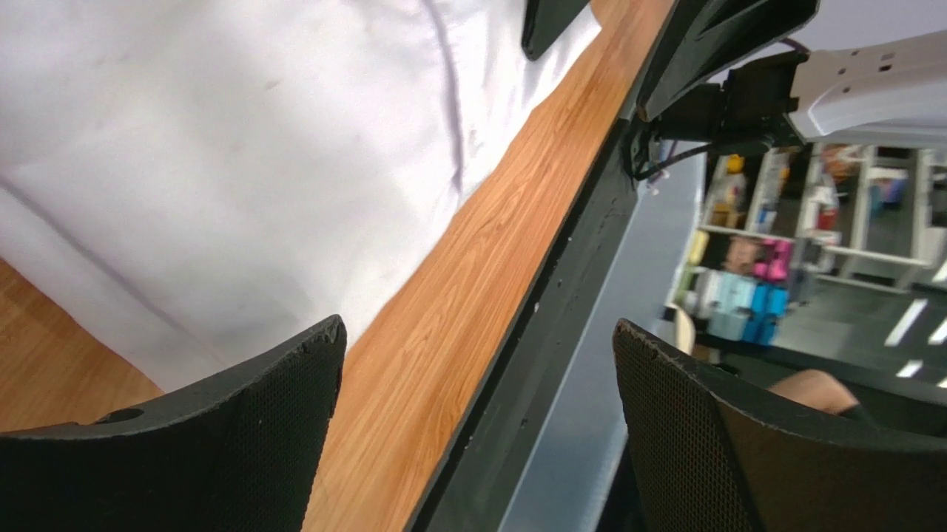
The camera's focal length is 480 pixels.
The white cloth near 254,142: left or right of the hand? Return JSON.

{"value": "left"}

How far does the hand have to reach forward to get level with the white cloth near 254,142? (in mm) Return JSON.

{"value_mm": 49}

